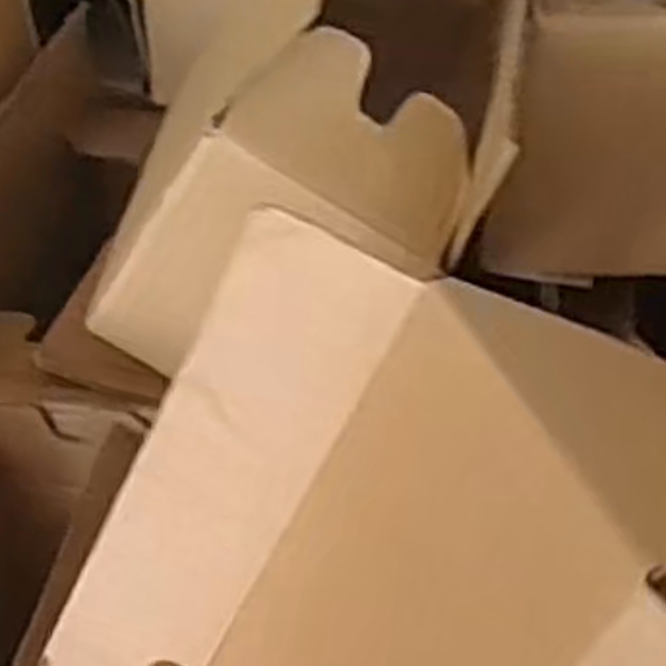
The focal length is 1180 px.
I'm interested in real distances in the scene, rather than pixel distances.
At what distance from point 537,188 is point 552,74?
4.8 centimetres

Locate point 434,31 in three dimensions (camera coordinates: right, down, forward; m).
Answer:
(0.040, -0.123, 0.526)

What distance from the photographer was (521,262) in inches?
20.53

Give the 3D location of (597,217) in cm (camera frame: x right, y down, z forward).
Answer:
(10.4, -4.4, 50.6)

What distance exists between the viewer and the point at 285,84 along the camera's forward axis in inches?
15.89

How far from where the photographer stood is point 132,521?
0.342 metres

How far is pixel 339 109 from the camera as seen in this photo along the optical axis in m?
0.407

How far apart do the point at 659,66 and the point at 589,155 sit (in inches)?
1.57

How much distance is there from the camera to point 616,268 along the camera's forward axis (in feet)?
1.699

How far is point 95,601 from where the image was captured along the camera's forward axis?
35.1cm

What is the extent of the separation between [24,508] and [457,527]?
27.5cm

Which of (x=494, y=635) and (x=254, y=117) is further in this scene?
(x=254, y=117)

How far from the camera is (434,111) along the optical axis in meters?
0.417

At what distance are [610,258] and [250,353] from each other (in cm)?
24.0

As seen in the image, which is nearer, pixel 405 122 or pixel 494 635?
pixel 494 635

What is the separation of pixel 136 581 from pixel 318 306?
10.5 centimetres

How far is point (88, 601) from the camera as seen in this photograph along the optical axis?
0.351 m

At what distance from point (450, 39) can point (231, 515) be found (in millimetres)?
269

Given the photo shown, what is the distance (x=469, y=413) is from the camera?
0.882 ft

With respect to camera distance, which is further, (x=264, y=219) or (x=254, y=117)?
(x=254, y=117)

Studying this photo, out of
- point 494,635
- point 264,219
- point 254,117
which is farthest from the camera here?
point 254,117

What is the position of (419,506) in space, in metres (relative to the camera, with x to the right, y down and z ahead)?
(0.020, 0.040, 0.276)

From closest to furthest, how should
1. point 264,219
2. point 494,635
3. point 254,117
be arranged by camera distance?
point 494,635
point 264,219
point 254,117
